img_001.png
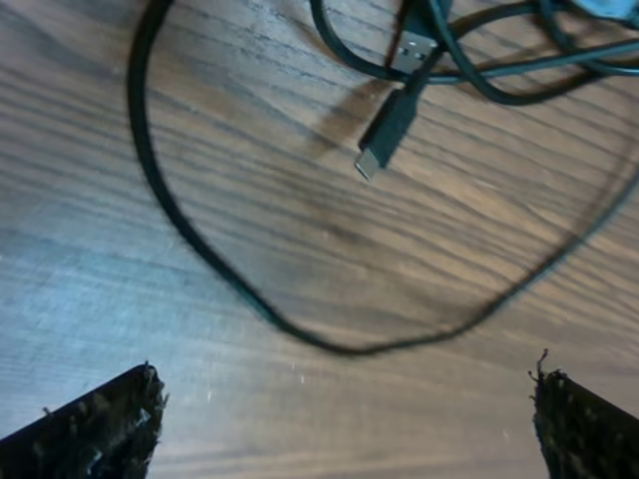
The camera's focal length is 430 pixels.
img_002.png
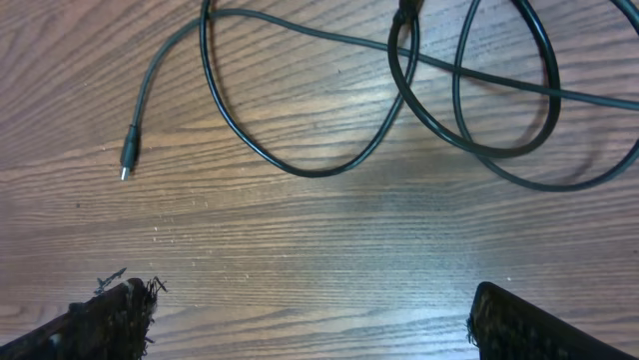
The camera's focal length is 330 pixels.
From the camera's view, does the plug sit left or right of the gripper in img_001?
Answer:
right
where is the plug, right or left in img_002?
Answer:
left
